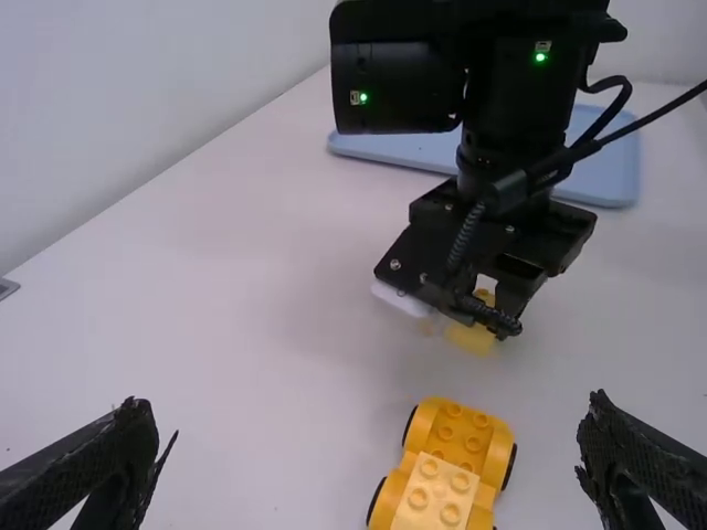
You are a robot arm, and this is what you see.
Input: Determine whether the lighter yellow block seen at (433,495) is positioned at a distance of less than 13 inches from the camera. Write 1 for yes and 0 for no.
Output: 1
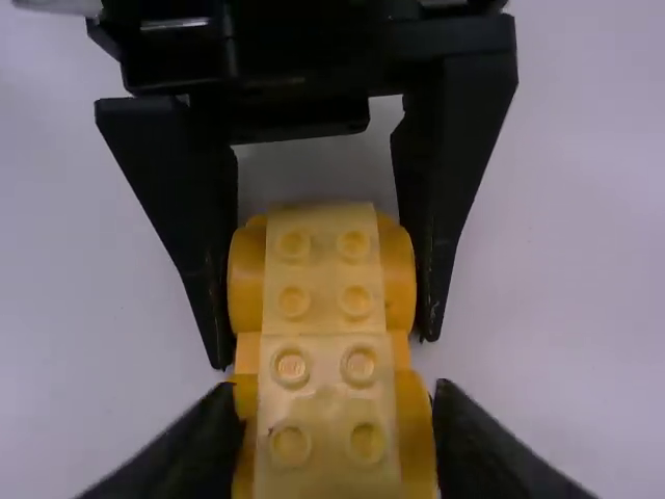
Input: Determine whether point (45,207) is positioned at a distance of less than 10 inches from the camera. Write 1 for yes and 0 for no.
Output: 1
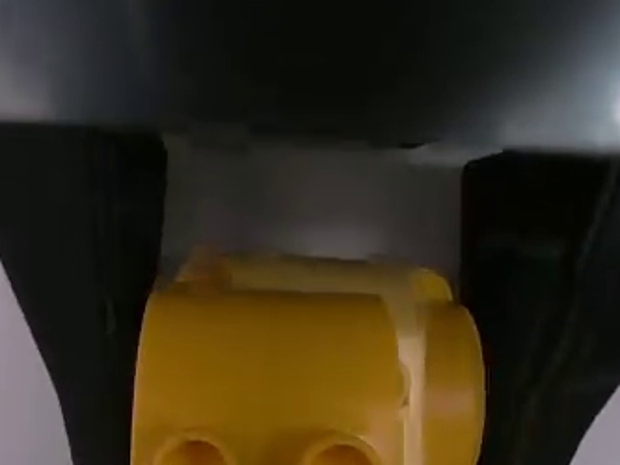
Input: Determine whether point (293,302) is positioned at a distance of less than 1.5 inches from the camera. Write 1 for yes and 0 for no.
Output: 0
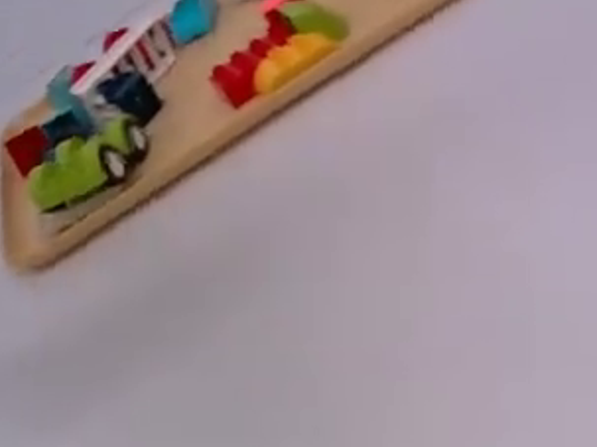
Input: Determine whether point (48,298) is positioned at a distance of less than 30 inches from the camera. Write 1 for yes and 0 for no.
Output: 1
